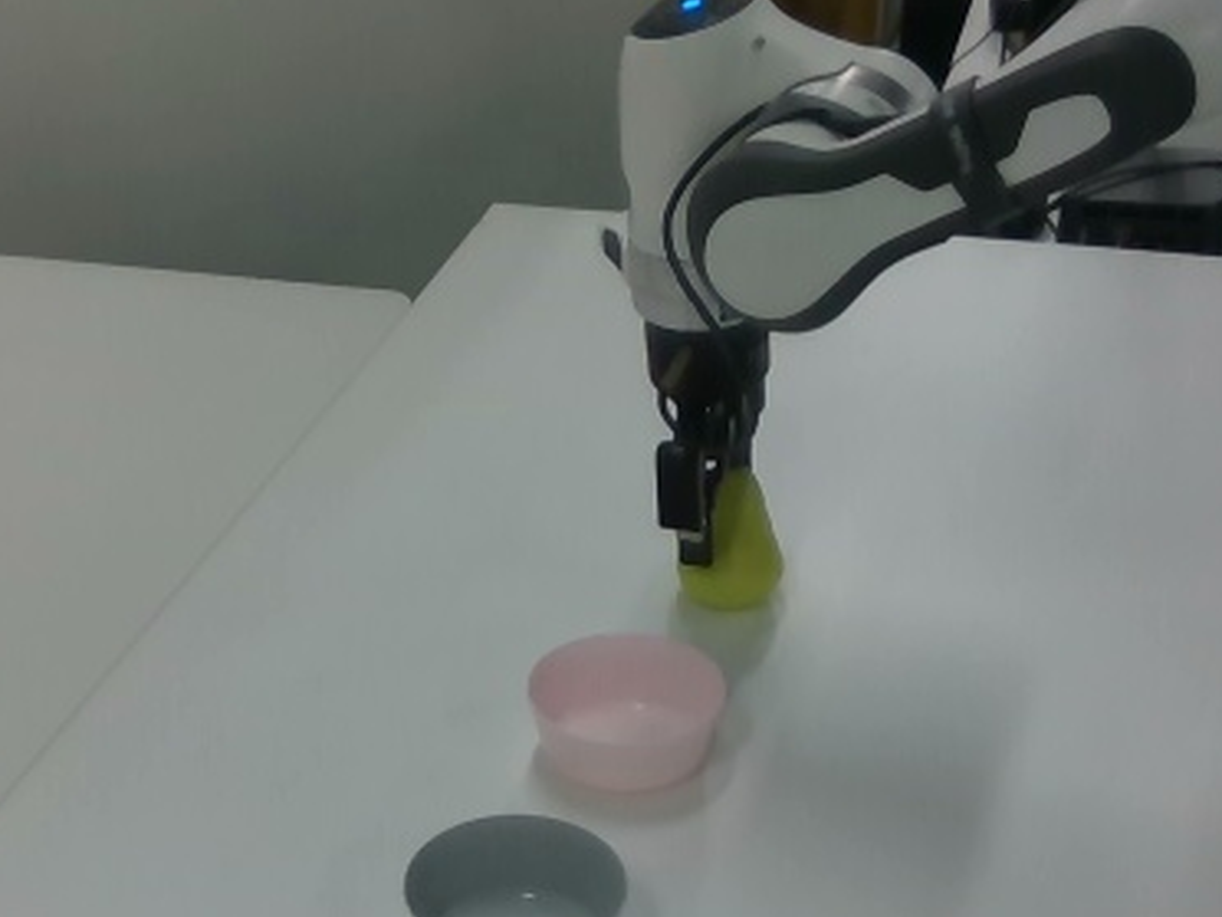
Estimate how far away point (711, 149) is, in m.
1.096
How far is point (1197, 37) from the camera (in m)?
0.898
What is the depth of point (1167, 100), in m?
0.906
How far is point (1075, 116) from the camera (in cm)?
92.2
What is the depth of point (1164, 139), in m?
0.928
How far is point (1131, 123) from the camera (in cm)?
91.6
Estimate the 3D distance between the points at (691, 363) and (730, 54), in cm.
19.1
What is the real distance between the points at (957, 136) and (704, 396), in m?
0.284
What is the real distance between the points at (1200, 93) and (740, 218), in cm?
21.8
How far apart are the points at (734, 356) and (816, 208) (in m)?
0.203
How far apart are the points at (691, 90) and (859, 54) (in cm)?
9.1
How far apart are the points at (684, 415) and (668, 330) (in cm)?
5.5
